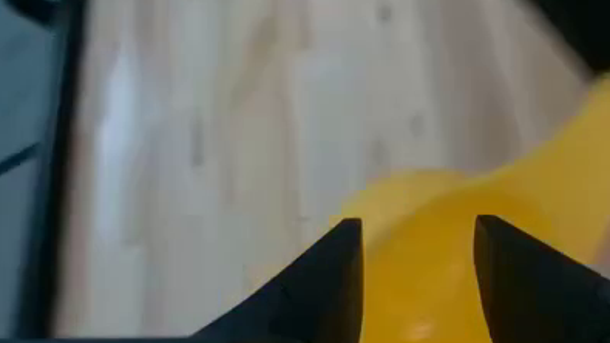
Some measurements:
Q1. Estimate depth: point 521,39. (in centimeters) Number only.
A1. 24.0

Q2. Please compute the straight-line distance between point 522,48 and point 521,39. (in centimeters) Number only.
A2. 0.6

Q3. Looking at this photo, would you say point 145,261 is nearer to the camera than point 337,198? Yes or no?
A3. No

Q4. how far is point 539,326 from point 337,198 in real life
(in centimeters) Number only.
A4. 21.0

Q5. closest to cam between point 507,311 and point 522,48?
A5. point 507,311

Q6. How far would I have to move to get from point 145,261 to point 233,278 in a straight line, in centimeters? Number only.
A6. 8.3

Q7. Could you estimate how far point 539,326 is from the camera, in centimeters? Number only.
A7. 7.1

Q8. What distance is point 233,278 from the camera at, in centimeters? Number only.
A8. 30.9

